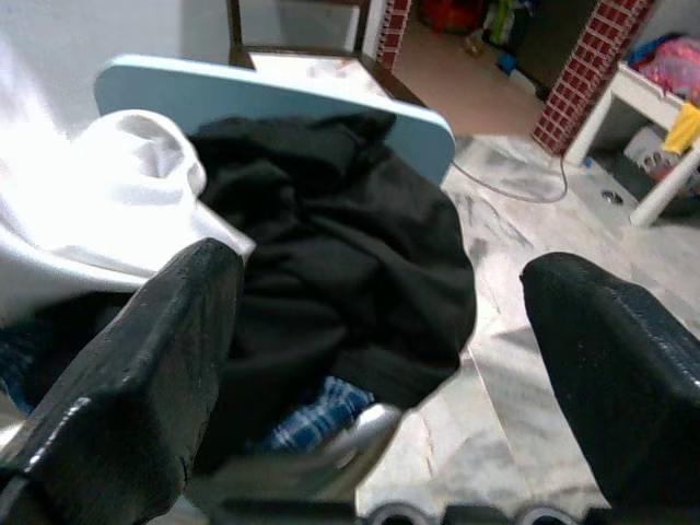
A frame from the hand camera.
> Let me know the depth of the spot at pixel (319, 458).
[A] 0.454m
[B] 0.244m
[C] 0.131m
[B] 0.244m
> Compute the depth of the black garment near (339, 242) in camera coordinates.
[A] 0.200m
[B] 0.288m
[B] 0.288m
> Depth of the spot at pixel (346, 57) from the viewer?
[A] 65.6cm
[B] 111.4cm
[B] 111.4cm
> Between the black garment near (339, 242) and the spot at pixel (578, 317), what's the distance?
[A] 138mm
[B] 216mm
[B] 216mm
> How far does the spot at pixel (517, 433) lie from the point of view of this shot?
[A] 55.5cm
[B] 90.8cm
[B] 90.8cm
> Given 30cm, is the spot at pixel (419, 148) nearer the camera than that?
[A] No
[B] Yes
[A] No
